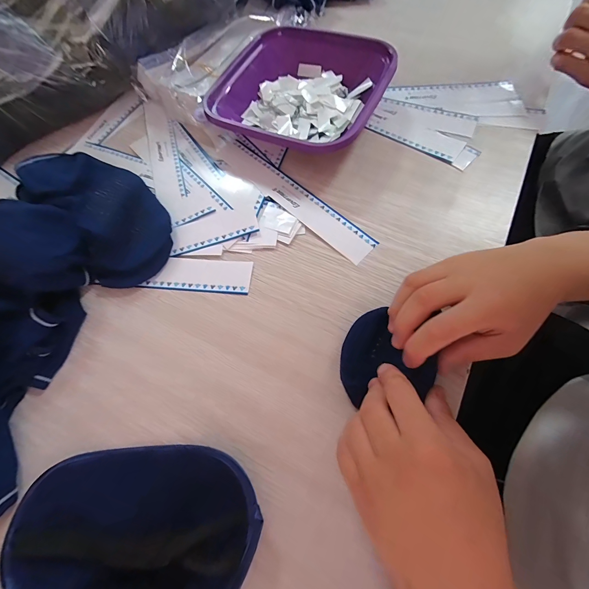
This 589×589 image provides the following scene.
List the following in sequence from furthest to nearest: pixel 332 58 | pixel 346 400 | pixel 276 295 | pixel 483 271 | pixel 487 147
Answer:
pixel 332 58 → pixel 487 147 → pixel 276 295 → pixel 346 400 → pixel 483 271

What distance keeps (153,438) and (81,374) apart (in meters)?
0.094

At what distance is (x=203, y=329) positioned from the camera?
25.9cm

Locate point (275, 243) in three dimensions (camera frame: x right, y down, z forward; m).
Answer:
(-0.019, -0.051, 0.285)

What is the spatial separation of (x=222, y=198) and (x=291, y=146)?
0.091 m

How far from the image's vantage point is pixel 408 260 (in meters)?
0.268

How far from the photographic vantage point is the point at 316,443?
21.7 centimetres

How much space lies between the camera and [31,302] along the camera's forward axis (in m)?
0.253

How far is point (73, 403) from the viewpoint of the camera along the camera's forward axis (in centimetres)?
24.4

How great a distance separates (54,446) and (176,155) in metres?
0.322

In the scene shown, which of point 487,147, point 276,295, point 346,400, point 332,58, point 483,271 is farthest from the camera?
point 332,58

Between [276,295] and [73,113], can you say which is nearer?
[276,295]

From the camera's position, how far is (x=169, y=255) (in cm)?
28.9

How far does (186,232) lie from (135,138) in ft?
0.610

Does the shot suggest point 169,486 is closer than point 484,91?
Yes

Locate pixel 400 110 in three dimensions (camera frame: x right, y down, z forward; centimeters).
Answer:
(13.0, -22.6, 34.5)

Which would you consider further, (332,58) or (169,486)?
(332,58)

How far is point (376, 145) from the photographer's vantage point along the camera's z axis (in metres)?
0.330

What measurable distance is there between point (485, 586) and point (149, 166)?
1.475ft

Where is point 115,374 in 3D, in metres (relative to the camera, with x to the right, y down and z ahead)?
(-0.159, 0.071, 0.249)

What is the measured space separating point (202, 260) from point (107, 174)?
0.159 meters

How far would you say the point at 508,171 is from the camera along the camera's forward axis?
29.6 cm

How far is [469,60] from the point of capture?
37.6 cm
